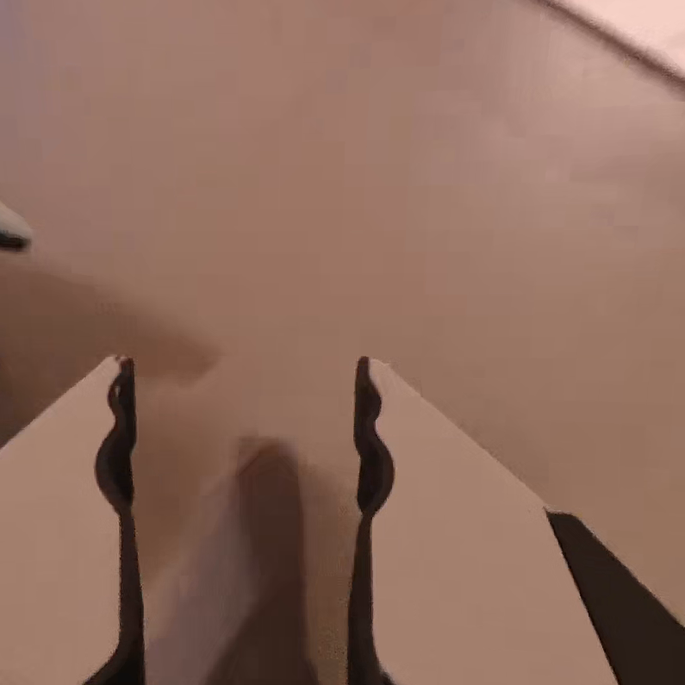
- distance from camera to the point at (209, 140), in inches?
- 9.6 in.
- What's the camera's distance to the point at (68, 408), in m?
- 0.108 m.
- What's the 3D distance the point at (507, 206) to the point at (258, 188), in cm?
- 8.1 cm.
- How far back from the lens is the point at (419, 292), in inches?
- 8.6 in.
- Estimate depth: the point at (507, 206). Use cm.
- 24.3 cm.
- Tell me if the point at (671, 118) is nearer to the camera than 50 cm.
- Yep.
